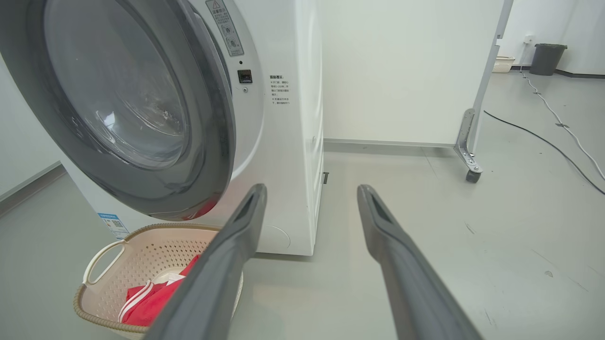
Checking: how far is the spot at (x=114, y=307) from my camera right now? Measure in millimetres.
458 millimetres

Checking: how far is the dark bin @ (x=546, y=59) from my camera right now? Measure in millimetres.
2258 millimetres

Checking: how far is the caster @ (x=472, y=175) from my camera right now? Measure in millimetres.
831 millimetres

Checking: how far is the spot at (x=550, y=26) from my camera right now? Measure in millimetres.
2256 millimetres

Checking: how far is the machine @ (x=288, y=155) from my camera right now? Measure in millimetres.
425 millimetres

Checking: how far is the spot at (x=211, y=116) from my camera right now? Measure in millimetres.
294 millimetres

